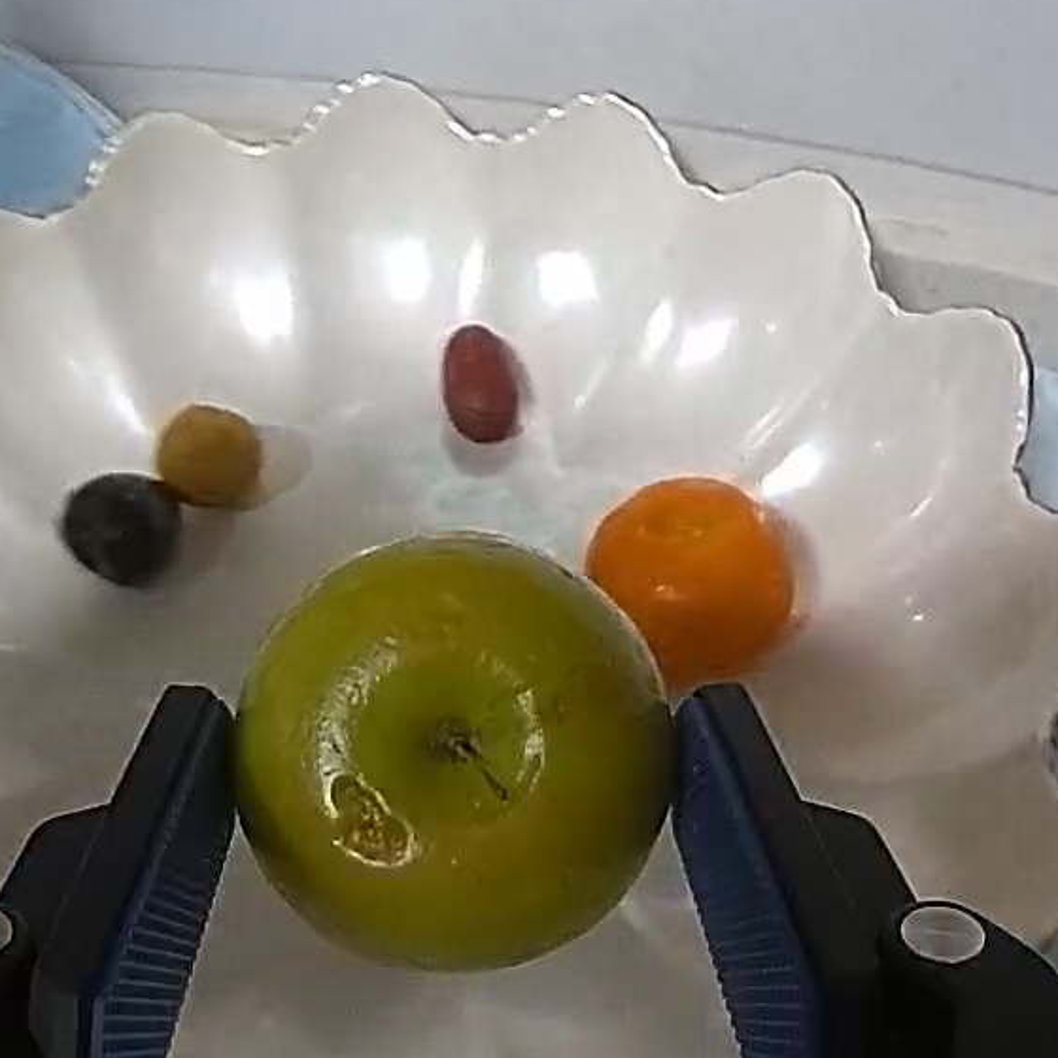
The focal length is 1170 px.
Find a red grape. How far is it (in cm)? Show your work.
Pixel: (486, 386)
Opposite edges: (483, 325), (483, 444)
Apparent size = 444 - 325 = 119 px
Physical size ≈ 3.1 cm
Distance = focal length · physical size / apparent size = 1170 · 3.1 / 119 = 30.5 cm
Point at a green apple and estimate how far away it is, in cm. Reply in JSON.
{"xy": [458, 779], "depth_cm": 10.4}
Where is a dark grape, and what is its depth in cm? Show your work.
Pixel: (121, 528)
Opposite edges: (81, 485), (167, 571)
Apparent size = √((167 - 81)² + (571 - 485)²) = 122 px
Physical size ≈ 2.8 cm
Distance = focal length · physical size / apparent size = 1170 · 2.8 / 122 = 26.9 cm
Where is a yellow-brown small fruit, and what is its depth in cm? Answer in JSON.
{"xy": [212, 452], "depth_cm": 27.0}
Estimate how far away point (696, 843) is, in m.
0.105
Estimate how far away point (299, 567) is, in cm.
27.1
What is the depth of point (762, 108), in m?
0.296
